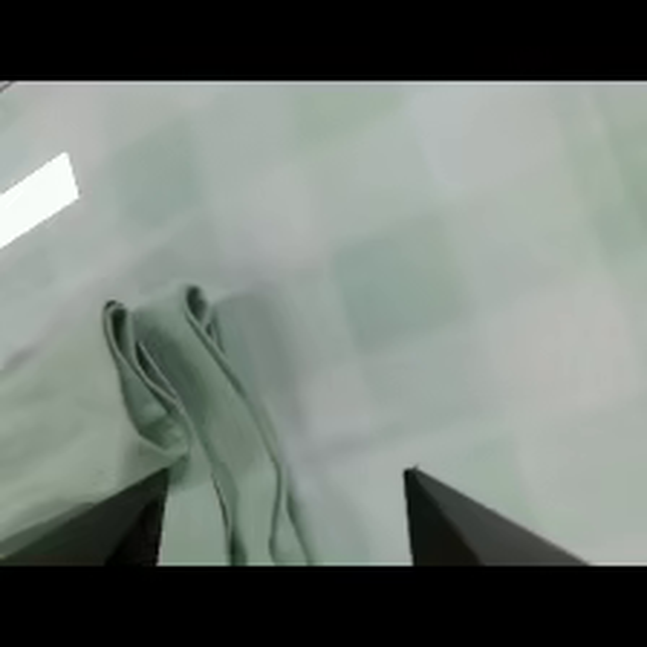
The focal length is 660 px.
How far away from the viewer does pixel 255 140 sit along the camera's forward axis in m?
0.26

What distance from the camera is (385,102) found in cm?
23.7

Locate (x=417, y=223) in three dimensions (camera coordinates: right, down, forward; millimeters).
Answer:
(47, -47, 229)

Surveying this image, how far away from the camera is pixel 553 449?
0.20m

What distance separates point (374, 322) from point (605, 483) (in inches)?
3.49

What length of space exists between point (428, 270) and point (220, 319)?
8.3 cm

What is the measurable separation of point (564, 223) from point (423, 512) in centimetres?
10.3

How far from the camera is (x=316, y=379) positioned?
24.1cm

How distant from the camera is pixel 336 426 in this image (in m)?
0.24

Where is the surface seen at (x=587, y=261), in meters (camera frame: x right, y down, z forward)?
(0.095, -0.030, 0.205)

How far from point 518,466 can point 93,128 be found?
8.79 inches

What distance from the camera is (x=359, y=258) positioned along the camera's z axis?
23.7 centimetres

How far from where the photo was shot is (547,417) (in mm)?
207

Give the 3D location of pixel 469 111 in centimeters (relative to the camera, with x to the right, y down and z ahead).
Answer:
(6.4, -8.4, 22.4)

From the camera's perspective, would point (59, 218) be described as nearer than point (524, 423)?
No

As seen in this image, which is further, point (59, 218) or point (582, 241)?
point (59, 218)

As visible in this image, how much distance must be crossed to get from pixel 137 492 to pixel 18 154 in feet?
0.68

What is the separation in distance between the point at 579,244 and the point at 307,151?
0.335 ft

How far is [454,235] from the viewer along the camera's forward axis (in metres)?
0.22

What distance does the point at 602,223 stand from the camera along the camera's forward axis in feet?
0.67
